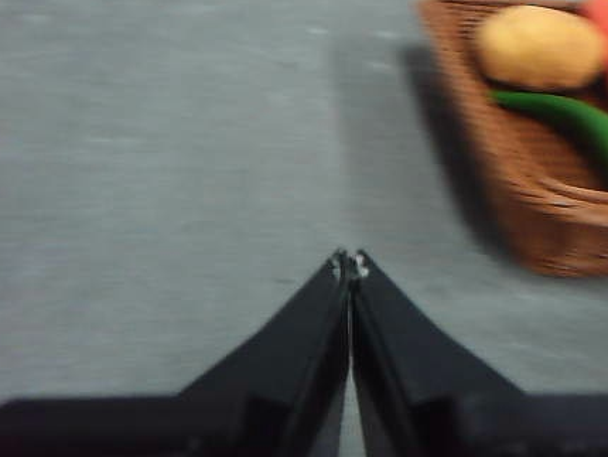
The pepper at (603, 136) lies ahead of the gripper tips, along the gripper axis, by 24 centimeters.
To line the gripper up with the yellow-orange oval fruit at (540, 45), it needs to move 13 centimeters to the right.
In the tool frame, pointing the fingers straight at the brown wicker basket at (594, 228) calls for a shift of 11 centimeters to the right and 6 centimeters down.
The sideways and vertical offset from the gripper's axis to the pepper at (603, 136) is 15 centimeters to the right and 6 centimeters down.
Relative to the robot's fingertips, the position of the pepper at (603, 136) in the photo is higher.
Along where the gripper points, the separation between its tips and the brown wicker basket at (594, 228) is 13 centimeters.
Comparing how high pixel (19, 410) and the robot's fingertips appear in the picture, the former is lower.
